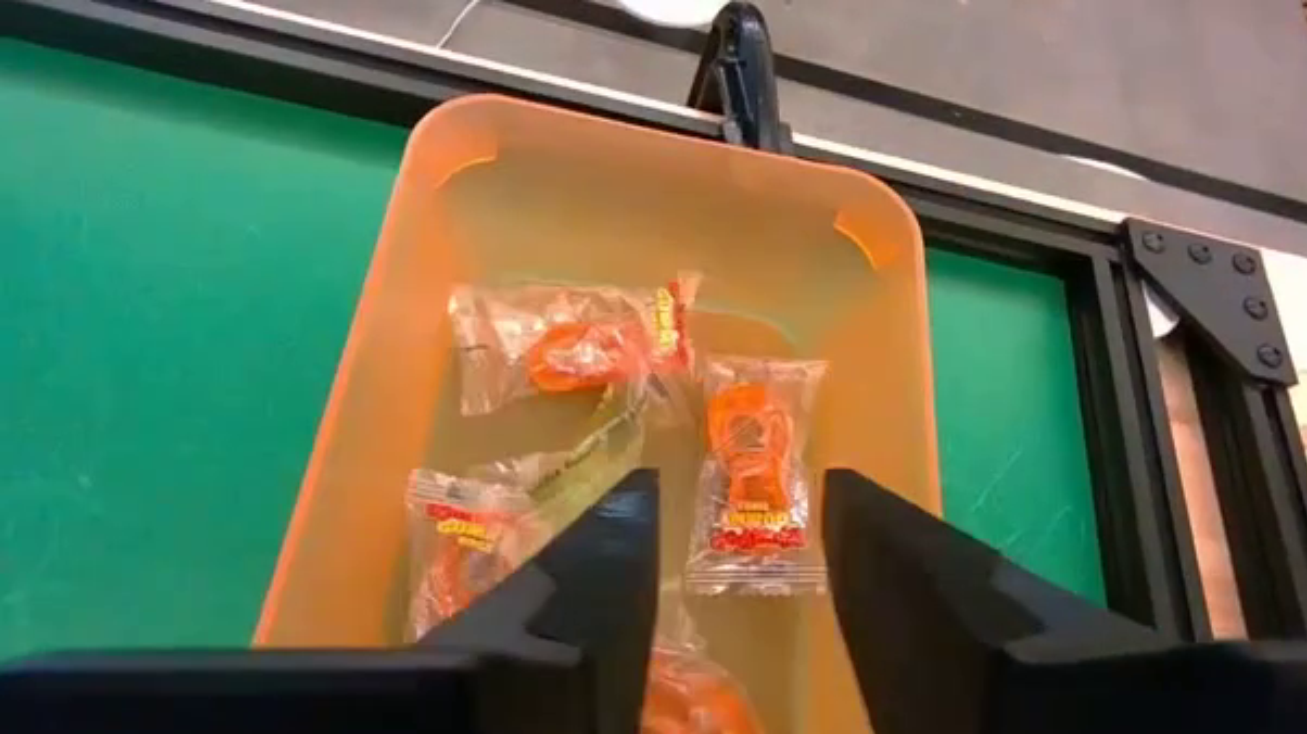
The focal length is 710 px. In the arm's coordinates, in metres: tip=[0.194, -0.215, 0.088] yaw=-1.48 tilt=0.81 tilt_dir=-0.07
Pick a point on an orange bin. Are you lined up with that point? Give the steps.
Orange bin: at (556, 196)
Where the gripper would land if lowered straight down: (672, 602)
Gap right in the picture: about -0.040 m
Gap up in the picture: about 0.103 m
Picture right, in the arm's axes = (cos(yaw), sin(yaw)) = (cos(-1.48), sin(-1.48)) = (0.091, -0.996)
Picture up, in the arm's axes = (-sin(yaw), cos(yaw)) = (0.996, 0.091)
Move = gap right * picture right + gap up * picture up = -0.040 * (0.091, -0.996) + 0.103 * (0.996, 0.091) = (0.099, 0.049) m
Goal = tip + move = (0.194, -0.215) + (0.099, 0.049) = (0.293, -0.166) m
Distance to move = sqrt(0.099^2 + 0.049^2) = 0.110 m
Lined up (within 0.02 m)? 0.110 >= 0.02, so no
